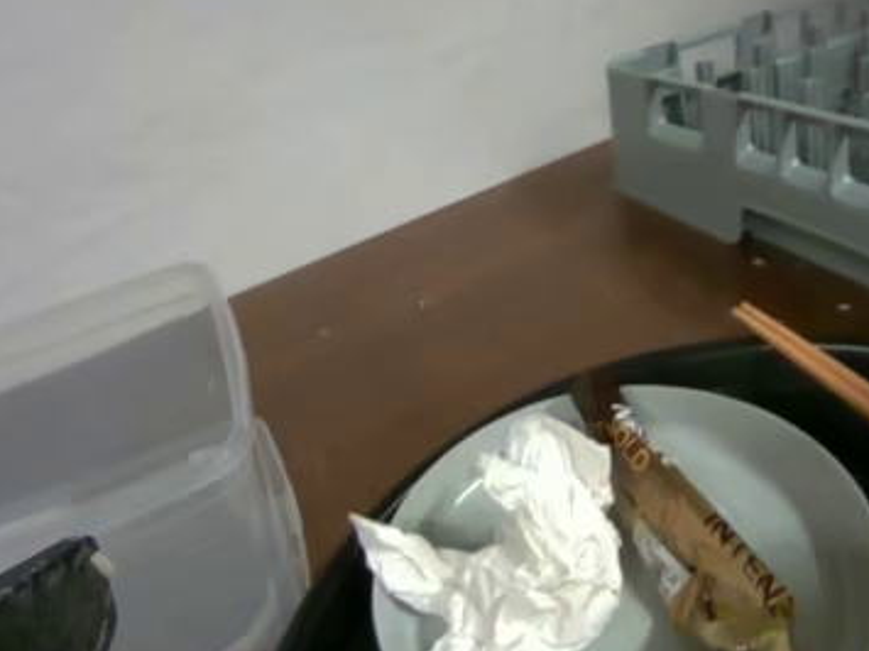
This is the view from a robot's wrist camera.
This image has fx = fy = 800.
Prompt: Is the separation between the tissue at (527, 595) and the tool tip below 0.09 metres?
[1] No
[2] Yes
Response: 1

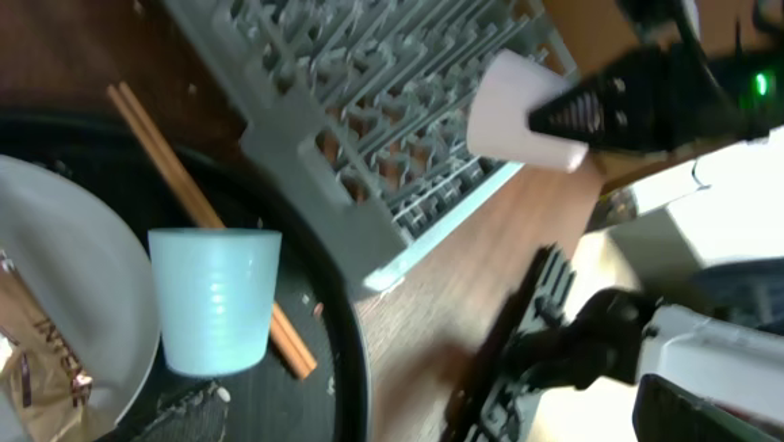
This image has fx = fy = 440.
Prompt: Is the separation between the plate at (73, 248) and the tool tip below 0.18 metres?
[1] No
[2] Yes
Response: 1

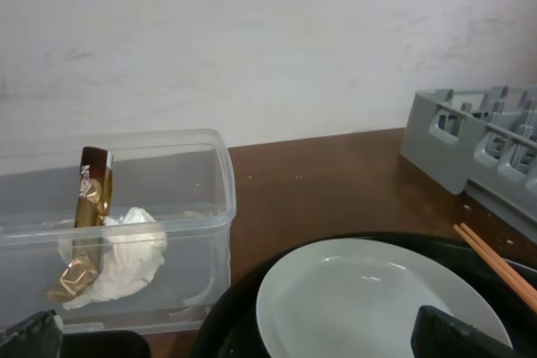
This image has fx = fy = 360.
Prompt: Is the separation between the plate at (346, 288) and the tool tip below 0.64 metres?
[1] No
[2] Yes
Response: 2

